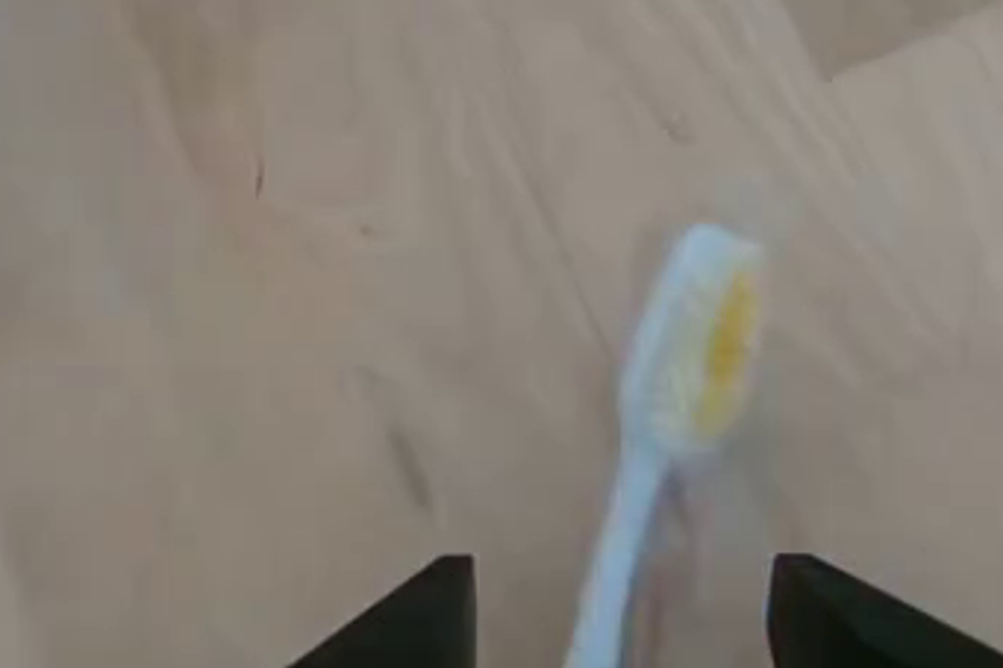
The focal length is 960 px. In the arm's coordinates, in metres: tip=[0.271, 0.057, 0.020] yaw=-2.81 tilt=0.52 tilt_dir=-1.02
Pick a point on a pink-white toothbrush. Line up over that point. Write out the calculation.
Pink-white toothbrush: pixel (660, 454)
Where the gripper would land: (626, 588)
Gap right in the picture ≈ 0.005 m
Gap up in the picture ≈ 0.020 m
Picture right, in the arm's axes = (cos(yaw), sin(yaw)) = (cos(-2.81), sin(-2.81)) = (-0.946, -0.326)
Picture up, in the arm's axes = (-sin(yaw), cos(yaw)) = (0.326, -0.946)
Move = gap right · picture right + gap up · picture up = 0.005 · (-0.946, -0.326) + 0.020 · (0.326, -0.946) = (0.002, -0.021) m
New position = tip + move = (0.271, 0.057) + (0.002, -0.021) = (0.273, 0.036) m
Length of the move = √(0.002² + (-0.021)²) = 0.021 m
Already lined up (within 0.02 m)? 0.021 ≥ 0.02, so no
